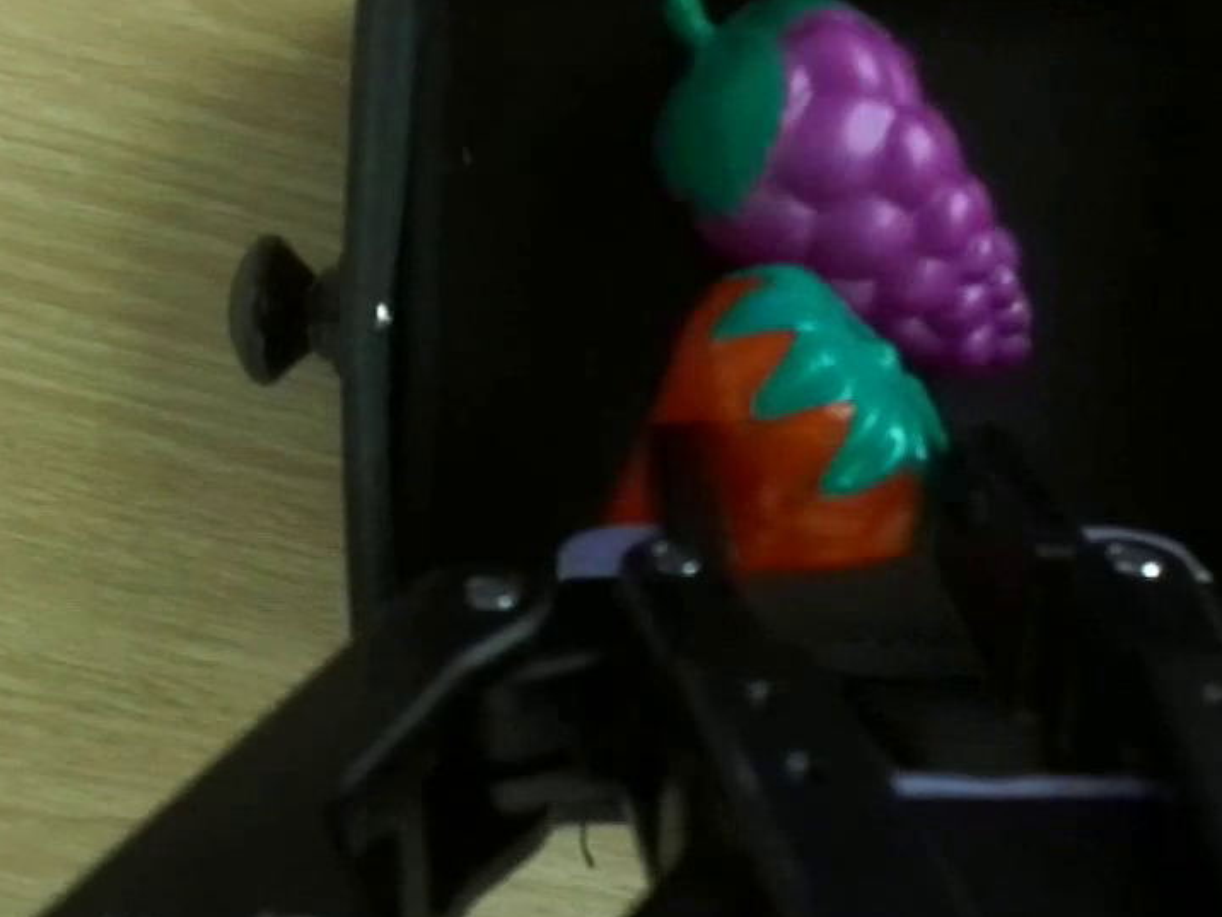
Q: Is the purple grapes more than 82 millimeters wide, edge to edge?
A. Yes
B. No
A: B. No
Q: Looking at this photo, is the orange-red strawberry or the dark knob farther from where the picture was taken?
A. the orange-red strawberry
B. the dark knob
A: B. the dark knob
Q: Give the true size of the purple grapes along its longest axis.
A. 41 millimeters
B. 65 millimeters
A: B. 65 millimeters
Q: Please determine how far apart the purple grapes near x=869, y=161 and the dark knob near x=273, y=308 are.
A. 94 millimeters
B. 31 millimeters
C. 54 millimeters
D. 165 millimeters
A: A. 94 millimeters
